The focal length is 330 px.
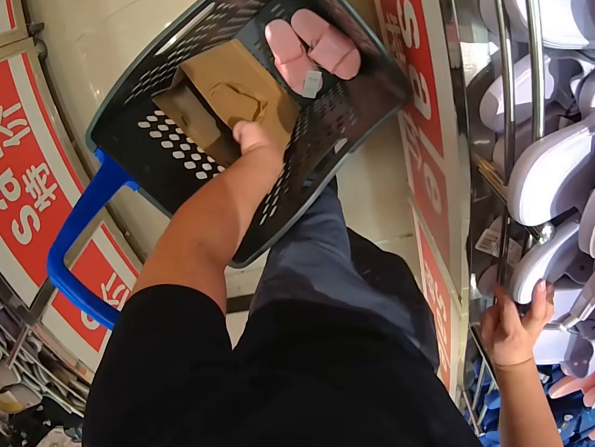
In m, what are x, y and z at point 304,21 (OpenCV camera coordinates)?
(-0.002, -0.543, 0.783)

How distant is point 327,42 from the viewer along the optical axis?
0.781m

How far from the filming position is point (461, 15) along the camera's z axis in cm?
26.7

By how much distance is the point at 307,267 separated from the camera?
541 mm

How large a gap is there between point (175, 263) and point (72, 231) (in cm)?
24.3

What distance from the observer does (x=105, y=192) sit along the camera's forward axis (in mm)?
474

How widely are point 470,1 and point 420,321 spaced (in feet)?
1.815

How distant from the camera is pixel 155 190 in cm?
54.9

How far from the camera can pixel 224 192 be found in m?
0.396

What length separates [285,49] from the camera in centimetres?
84.3

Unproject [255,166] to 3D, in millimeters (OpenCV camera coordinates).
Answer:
(-59, -79, 462)

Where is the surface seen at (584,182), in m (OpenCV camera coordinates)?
(0.280, -0.040, 0.236)

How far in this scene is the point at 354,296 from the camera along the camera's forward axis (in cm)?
53.2

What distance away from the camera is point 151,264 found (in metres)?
0.297
